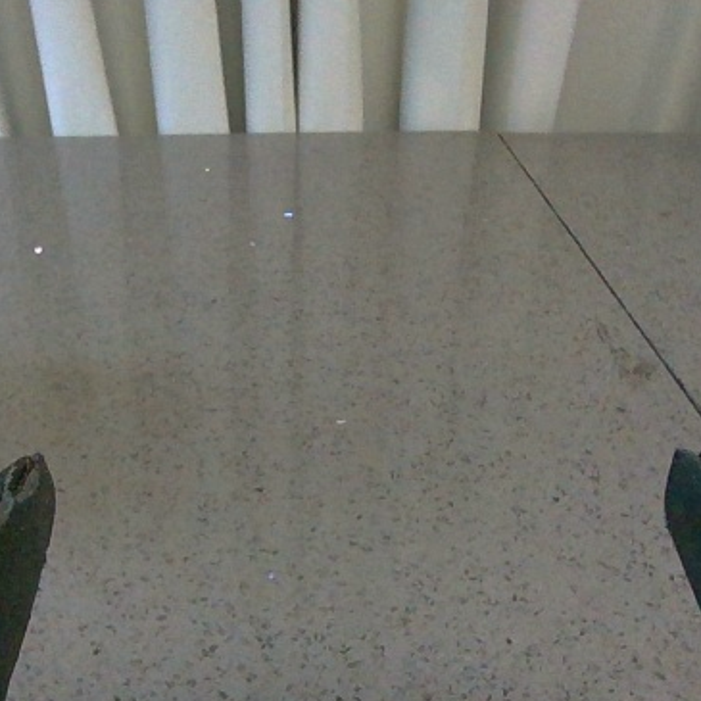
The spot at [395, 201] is 0.0 centimeters above the table.
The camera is 23.3 centimeters above the table.
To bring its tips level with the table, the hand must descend 16.3 centimeters.
